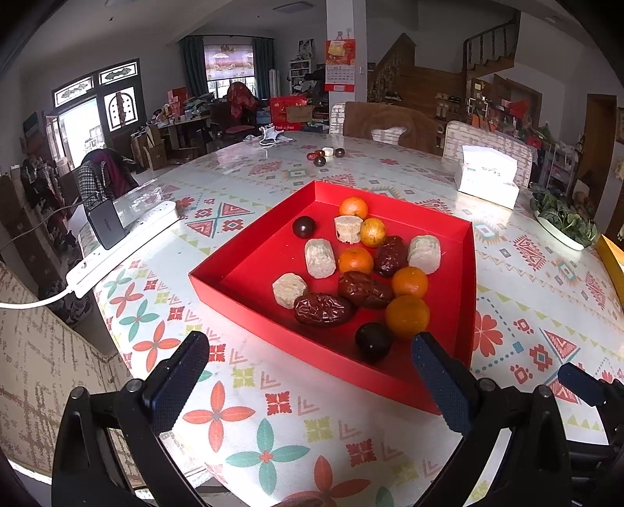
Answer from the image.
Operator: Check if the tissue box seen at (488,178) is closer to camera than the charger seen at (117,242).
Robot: No
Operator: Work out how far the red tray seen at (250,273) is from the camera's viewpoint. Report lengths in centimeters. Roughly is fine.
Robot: 24 cm
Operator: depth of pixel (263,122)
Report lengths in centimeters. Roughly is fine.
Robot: 322 cm
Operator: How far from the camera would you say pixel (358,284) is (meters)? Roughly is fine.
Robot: 0.19 m
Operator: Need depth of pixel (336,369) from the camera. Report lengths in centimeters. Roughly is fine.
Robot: 15 cm
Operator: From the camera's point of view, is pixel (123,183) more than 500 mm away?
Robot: Yes
